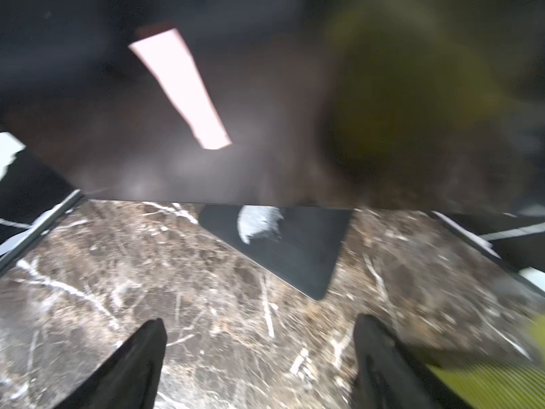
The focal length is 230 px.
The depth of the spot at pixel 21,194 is 30.3 cm.
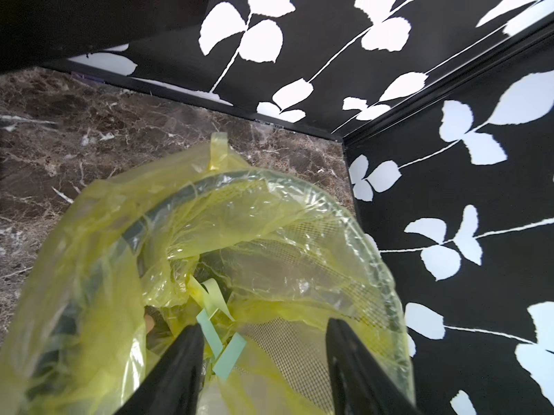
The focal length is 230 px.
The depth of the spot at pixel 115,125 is 34.8 cm.
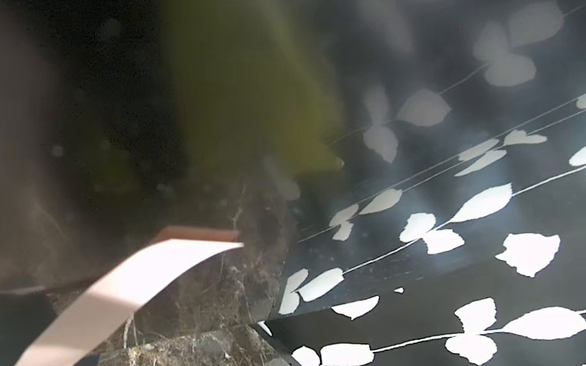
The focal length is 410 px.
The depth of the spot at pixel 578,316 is 67.6 cm.
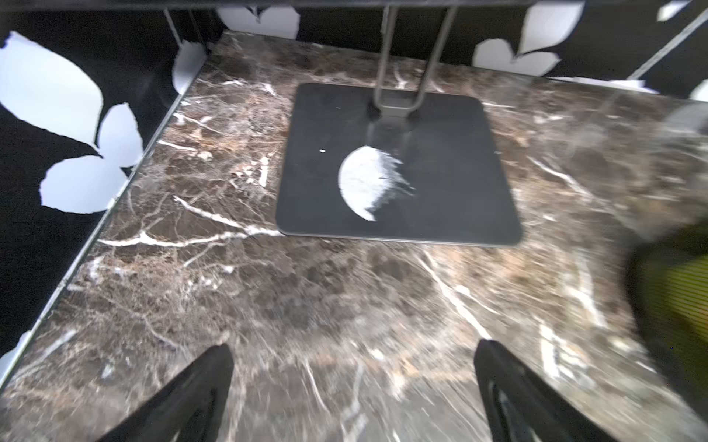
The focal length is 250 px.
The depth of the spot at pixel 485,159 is 29.6 cm.
